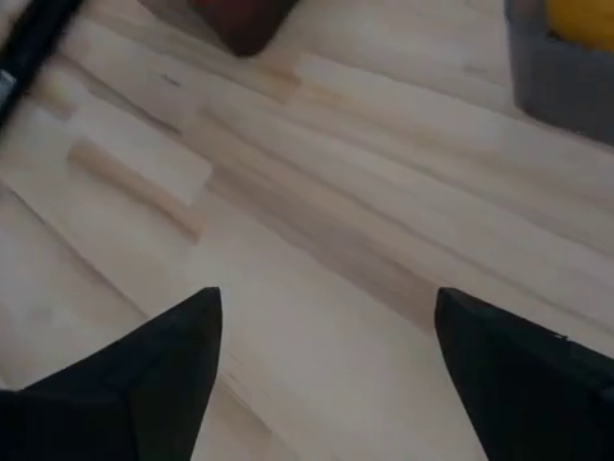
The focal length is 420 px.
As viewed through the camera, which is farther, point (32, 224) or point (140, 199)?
point (32, 224)

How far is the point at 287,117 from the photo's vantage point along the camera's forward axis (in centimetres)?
33.8

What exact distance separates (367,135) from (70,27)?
1.355 feet

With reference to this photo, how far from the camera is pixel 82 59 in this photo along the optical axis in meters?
0.462

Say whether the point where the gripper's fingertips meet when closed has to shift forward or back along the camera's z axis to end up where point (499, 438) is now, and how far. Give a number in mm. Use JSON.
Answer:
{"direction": "back", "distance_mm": 28}

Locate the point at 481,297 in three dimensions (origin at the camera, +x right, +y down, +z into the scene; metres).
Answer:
(0.104, 0.040, 0.252)

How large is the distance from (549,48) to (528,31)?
1.4cm

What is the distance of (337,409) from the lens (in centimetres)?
26.4

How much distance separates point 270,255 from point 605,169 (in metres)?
0.218

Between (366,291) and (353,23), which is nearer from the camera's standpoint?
(366,291)

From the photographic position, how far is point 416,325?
26.1 cm

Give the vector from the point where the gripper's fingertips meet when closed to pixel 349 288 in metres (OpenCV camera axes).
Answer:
(0.022, 0.020, 0.173)

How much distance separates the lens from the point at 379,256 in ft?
0.921

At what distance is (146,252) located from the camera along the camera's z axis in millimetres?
353

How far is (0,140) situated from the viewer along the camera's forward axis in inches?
18.93

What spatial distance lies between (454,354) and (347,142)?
0.234 m

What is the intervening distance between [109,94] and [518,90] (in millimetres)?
382

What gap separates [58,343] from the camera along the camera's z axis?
0.363m

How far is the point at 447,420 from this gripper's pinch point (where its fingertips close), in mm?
175

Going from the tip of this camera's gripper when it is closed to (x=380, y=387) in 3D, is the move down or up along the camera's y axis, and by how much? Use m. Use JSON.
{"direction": "down", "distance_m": 0.078}

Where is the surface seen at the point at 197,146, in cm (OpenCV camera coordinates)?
(-9.7, -7.4, 36.4)

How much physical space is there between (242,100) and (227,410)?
0.249 m

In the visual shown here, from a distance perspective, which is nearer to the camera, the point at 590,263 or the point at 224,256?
the point at 590,263

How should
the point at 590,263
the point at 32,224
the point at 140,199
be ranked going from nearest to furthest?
the point at 590,263 < the point at 140,199 < the point at 32,224

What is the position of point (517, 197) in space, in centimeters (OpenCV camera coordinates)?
(13.0, -2.0, 26.0)

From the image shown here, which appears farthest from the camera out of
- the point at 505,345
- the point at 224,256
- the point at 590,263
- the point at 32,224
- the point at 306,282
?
the point at 32,224

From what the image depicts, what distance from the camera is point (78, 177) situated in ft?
1.347
